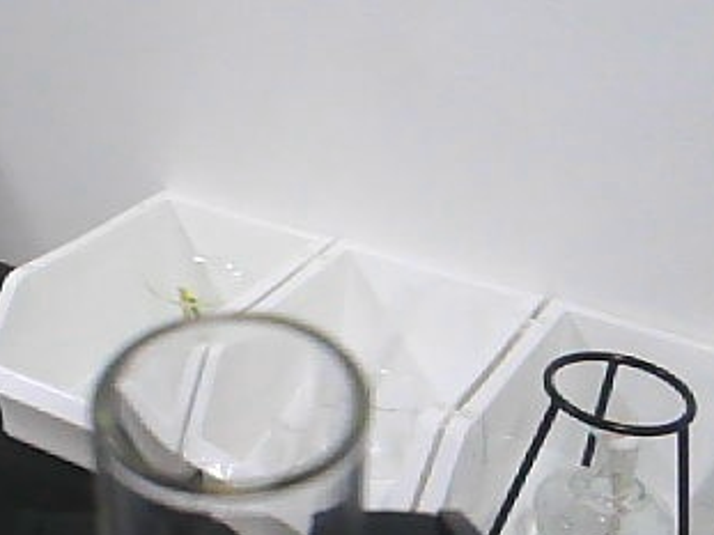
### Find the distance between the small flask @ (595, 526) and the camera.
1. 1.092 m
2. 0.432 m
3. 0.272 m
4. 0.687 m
4

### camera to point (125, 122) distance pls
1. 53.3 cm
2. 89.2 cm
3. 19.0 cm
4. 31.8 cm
2

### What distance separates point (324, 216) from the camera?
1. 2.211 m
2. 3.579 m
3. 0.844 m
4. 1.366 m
3

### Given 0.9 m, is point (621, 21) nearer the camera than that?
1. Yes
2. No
1

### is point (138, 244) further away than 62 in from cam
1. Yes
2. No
2

